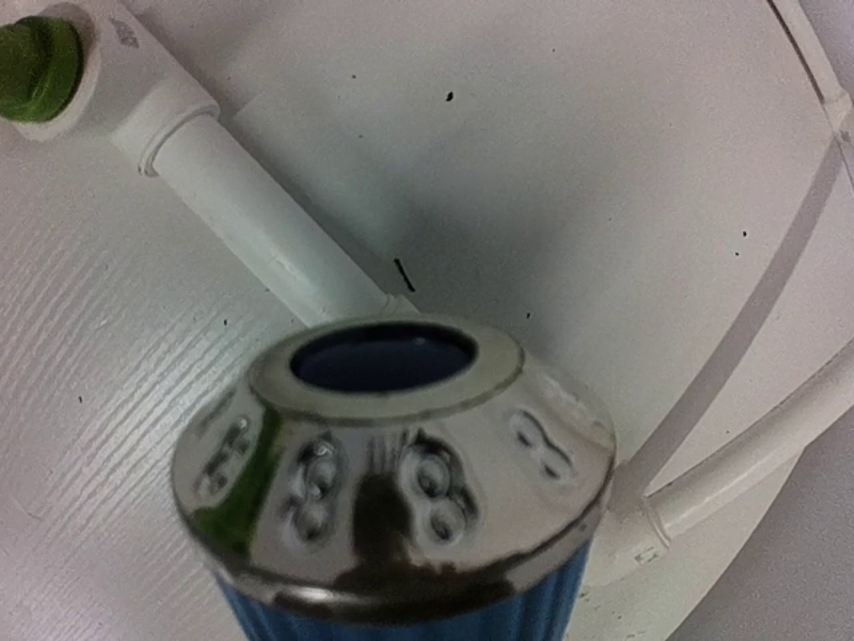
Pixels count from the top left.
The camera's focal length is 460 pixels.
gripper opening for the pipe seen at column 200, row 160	25 mm.
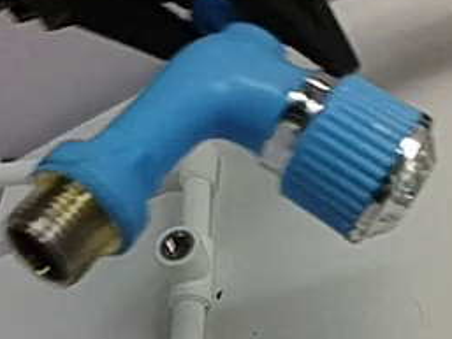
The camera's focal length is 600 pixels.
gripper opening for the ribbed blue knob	23 mm.
